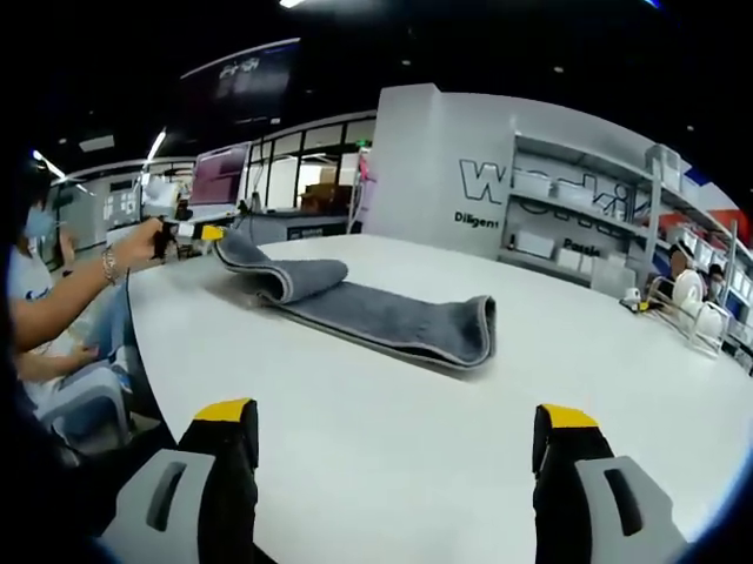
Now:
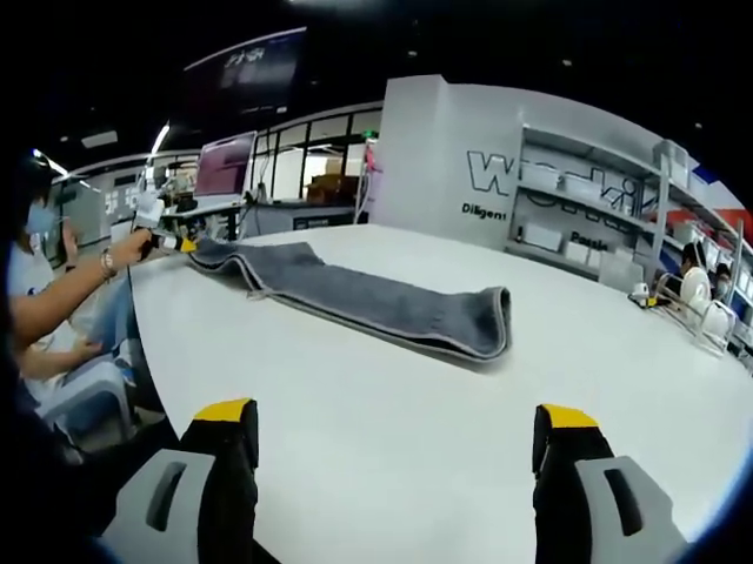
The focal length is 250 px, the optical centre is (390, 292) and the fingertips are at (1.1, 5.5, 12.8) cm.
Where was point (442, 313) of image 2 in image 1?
[428, 322]
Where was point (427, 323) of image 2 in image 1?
[413, 332]
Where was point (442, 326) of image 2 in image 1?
[427, 335]
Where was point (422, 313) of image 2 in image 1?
[409, 322]
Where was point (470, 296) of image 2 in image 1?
[456, 306]
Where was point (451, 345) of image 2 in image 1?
[435, 354]
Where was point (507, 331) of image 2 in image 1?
[492, 340]
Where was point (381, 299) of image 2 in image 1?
[370, 309]
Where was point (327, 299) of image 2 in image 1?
[317, 309]
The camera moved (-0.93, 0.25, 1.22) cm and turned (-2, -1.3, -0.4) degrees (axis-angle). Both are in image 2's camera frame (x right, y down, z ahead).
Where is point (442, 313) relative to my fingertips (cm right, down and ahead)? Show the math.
Same point in image 1: (428, 322)
Lens distortion: small
With the camera's turn undone = (428, 322) rotated by (2, 1.3, 0.4) degrees = (433, 314)
Disparity in x = 433 - 442 = -9 px, too small to triangulate
Depth by eye ≈ 35.3 cm
Right of the camera ≈ 7.6 cm
Down from the camera ≈ 3.0 cm
Offset = (right, down, depth) - fingertips = (7.6, 3.0, 35.3) - (1.1, 5.5, 12.8) = (6.5, -2.5, 22.5) cm
Between the fingers? no
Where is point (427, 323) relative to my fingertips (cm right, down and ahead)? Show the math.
Same point in image 1: (413, 332)
Lens distortion: small
With the camera's turn undone = (413, 332) rotated by (2, 1.3, 0.4) degrees = (418, 323)
Disparity in x = 418 - 427 = -9 px, too small to triangulate
Depth by eye ≈ 31.4 cm
Right of the camera ≈ 4.8 cm
Down from the camera ≈ 4.0 cm
Offset = (right, down, depth) - fingertips = (4.8, 4.0, 31.4) - (1.1, 5.5, 12.8) = (3.7, -1.5, 18.6) cm
Between the fingers? no
